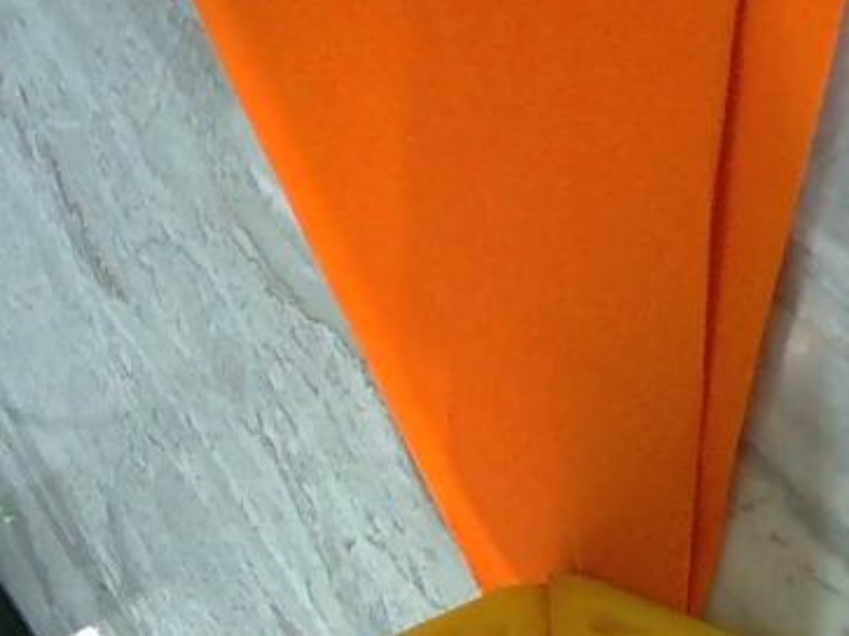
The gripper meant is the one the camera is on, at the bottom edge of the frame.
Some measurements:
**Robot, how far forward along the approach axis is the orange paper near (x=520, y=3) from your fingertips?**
Estimated 0.008 metres.

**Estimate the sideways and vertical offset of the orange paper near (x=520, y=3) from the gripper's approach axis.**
Move the gripper 0.003 metres left and 0.061 metres up.

